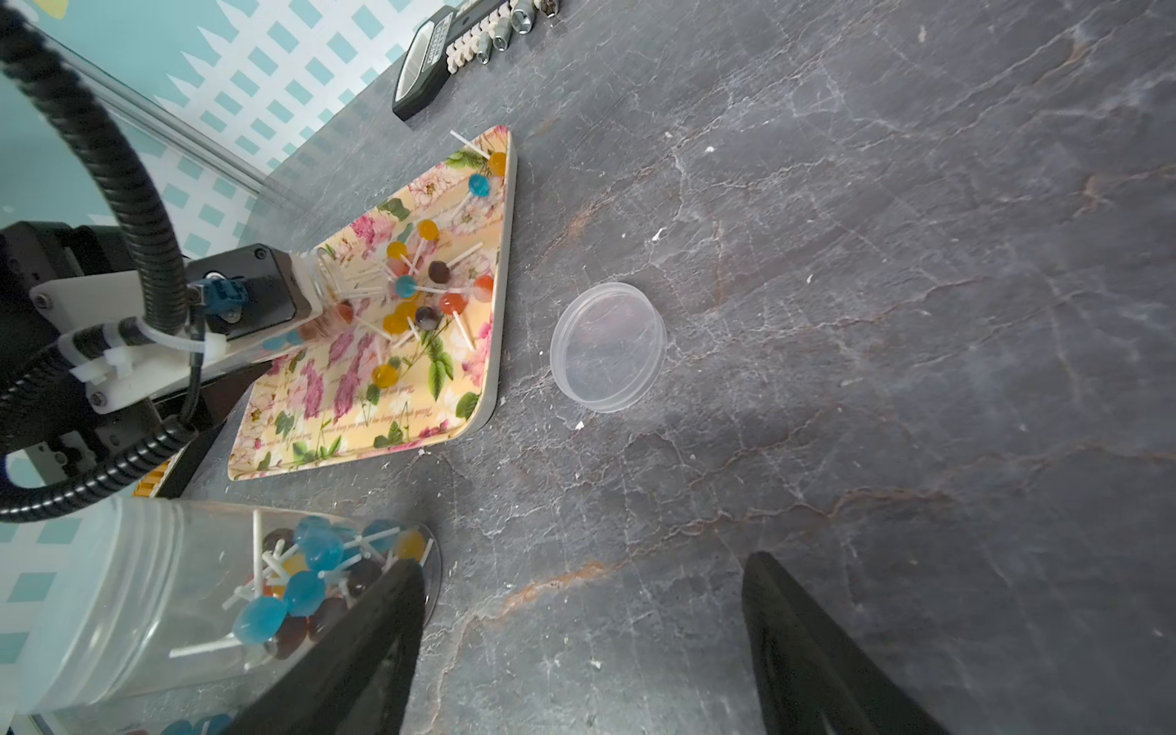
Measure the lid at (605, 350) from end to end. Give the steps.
Actual span ~ 5.6 cm
Opposite edges: (573, 399), (643, 294)
Span in the image = sqrt((643 - 573)**2 + (399 - 294)**2) = 126 px
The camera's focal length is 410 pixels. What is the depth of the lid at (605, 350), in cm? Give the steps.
Depth = focal length * actual span / span in the image = 410 * 5.6 / 126 = 18.2 cm
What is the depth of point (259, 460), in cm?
35.1
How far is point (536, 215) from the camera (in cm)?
26.1
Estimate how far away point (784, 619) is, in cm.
7.7
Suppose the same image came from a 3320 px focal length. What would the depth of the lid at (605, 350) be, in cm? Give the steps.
Depth = focal length * actual span / span in the image = 3320 * 5.6 / 126 = 147.6 cm
